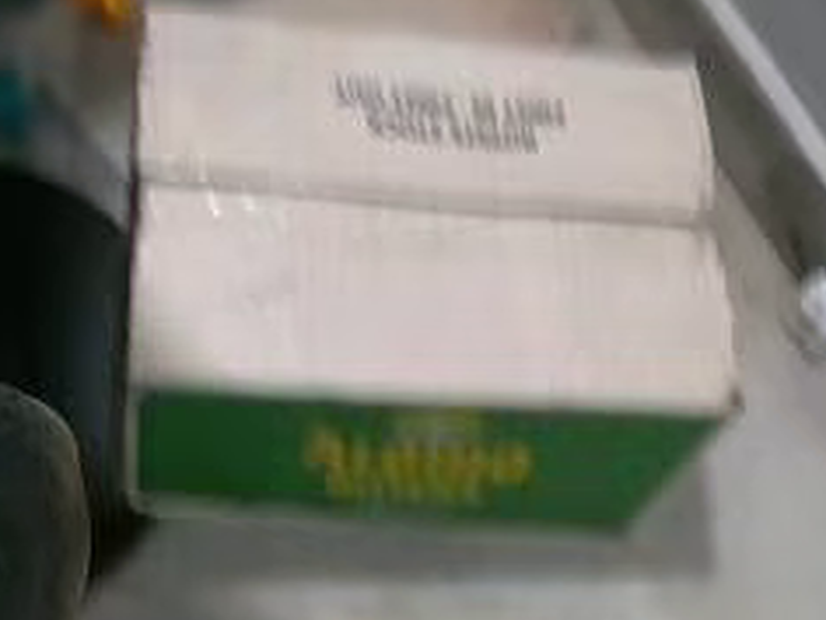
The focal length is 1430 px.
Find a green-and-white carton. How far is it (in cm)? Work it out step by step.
Position in the image: (432, 285)
Endpoints: (139, 257), (723, 282)
Apparent size = sqrt((723 - 139)^2 + (282 - 257)^2) = 585 px
Real size ≈ 25.9 cm
Depth = focal length * real size / apparent size = 1430 * 25.9 / 585 = 63.3 cm
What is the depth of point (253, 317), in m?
0.610
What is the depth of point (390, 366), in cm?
61.0
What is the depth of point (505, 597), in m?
0.760
